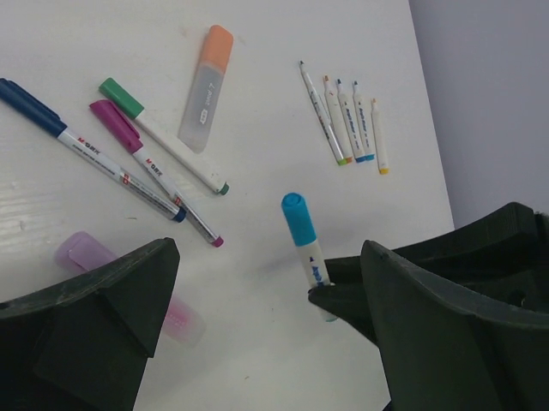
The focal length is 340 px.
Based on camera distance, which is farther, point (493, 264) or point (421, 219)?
point (421, 219)

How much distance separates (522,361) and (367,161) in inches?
16.99

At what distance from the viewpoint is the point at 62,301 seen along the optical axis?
3.07 inches

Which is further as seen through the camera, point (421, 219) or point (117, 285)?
point (421, 219)

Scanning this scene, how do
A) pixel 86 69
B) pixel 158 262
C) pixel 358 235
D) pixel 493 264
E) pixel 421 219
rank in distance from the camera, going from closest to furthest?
pixel 158 262 < pixel 493 264 < pixel 86 69 < pixel 358 235 < pixel 421 219

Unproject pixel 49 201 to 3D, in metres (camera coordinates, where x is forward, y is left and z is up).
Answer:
(0.209, 0.144, 0.004)

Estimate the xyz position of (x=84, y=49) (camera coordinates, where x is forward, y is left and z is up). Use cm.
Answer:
(23.3, 13.6, 11.2)

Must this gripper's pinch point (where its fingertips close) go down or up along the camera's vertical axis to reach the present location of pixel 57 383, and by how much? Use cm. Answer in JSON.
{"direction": "down", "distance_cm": 2.2}

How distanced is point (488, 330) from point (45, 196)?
0.24 metres

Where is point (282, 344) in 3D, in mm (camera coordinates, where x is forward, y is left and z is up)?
(323, -4, -132)

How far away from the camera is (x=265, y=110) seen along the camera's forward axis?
0.34 meters

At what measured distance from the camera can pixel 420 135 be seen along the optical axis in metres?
0.59

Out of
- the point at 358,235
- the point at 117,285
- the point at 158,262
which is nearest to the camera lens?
the point at 117,285

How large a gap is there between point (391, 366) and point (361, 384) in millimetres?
337

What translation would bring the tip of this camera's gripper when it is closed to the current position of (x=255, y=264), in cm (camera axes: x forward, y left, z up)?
(16.3, 1.7, -3.5)

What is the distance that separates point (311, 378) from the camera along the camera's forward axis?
0.34m

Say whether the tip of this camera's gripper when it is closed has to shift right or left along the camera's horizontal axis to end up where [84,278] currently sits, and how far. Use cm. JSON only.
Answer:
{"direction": "left", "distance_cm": 5.1}

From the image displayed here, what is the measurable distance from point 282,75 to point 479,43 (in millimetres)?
466

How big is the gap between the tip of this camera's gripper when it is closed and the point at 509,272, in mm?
121

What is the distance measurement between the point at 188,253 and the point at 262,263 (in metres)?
0.08

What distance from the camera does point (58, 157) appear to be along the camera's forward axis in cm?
21.5

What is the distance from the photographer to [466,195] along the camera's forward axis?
2.210 ft

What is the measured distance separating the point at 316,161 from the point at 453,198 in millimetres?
439

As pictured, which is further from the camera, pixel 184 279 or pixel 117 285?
pixel 184 279

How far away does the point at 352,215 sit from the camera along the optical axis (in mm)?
426

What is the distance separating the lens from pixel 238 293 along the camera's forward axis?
29.6 cm

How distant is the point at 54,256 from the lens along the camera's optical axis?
0.679 ft
